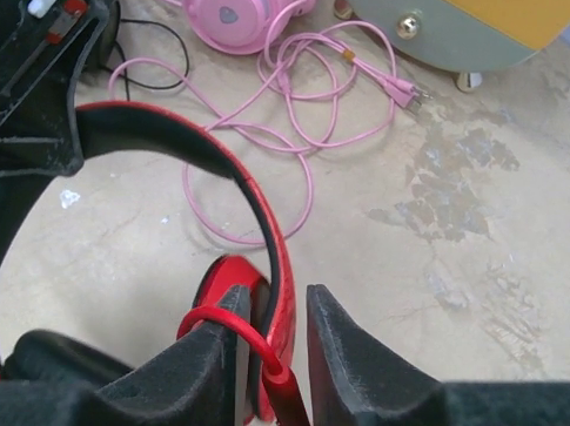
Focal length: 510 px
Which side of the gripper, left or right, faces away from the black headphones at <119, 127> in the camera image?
Right.
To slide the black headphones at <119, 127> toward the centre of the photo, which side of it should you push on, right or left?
Left.
